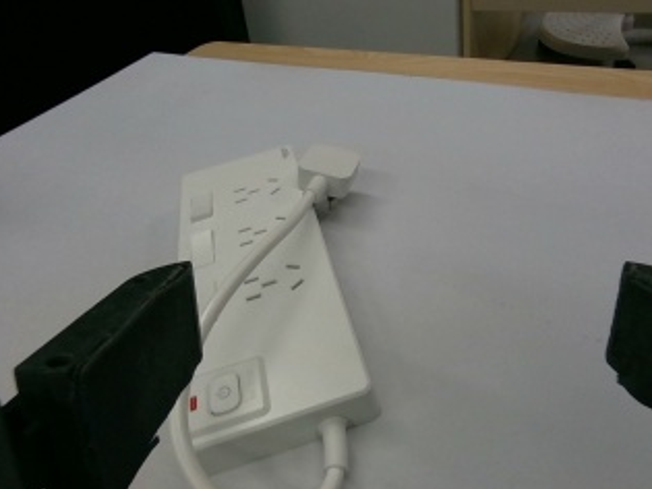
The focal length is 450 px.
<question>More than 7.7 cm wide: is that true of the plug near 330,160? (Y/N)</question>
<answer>N.</answer>
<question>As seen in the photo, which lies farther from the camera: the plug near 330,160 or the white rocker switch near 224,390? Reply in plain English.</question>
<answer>Of the pair the plug near 330,160 and the white rocker switch near 224,390, the one farther out is the plug.</answer>
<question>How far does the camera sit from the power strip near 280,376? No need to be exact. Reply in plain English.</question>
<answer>The power strip near 280,376 has a depth from the camera of 19 cm.</answer>
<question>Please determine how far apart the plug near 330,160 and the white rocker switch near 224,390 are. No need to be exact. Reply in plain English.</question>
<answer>The distance separating the plug near 330,160 and the white rocker switch near 224,390 is roughly 16 cm.</answer>
